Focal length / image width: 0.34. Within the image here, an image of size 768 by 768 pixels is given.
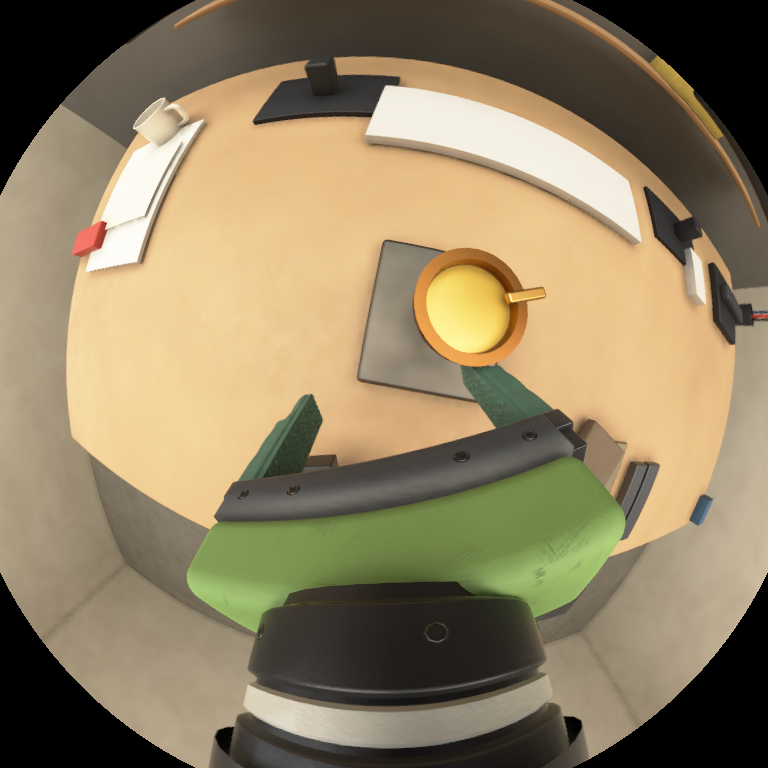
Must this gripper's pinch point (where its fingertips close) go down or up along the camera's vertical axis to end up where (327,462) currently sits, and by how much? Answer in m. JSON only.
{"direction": "down", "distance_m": 0.059}

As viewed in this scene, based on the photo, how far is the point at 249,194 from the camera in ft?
0.779

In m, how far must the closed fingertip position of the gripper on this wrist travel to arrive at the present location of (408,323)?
0.086

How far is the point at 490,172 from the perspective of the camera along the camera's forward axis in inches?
9.14

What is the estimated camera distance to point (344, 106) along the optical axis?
0.681 ft

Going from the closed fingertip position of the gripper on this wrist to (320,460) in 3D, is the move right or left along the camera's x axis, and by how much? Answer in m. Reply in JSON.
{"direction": "left", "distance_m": 0.055}

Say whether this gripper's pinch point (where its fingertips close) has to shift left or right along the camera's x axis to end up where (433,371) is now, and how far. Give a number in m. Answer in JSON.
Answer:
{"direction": "right", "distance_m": 0.045}

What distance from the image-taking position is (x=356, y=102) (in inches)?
8.12

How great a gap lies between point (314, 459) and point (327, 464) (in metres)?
0.019

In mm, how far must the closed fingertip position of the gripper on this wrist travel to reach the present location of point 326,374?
101

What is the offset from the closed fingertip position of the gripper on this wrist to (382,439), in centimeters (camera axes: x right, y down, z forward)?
(-0.4, 5.6, 8.6)

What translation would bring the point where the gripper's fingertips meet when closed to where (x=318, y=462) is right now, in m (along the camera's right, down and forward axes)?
(-0.056, 0.060, 0.013)

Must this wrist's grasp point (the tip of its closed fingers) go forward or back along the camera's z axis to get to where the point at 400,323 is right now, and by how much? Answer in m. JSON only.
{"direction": "forward", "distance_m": 0.057}

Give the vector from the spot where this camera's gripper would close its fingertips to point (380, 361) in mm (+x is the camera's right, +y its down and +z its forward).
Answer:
(-6, -25, 61)

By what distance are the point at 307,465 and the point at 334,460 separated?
23 mm

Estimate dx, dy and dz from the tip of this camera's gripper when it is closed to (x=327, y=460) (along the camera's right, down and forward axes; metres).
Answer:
(-0.049, 0.059, 0.016)

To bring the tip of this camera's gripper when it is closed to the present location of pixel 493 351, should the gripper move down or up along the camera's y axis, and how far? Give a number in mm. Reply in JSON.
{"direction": "up", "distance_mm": 23}

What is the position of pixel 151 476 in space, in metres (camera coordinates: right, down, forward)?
(-0.386, 0.154, 0.285)

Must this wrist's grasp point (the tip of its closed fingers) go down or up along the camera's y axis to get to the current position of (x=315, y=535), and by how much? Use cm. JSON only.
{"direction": "down", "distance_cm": 3.2}

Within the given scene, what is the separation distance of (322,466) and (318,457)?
0.020m
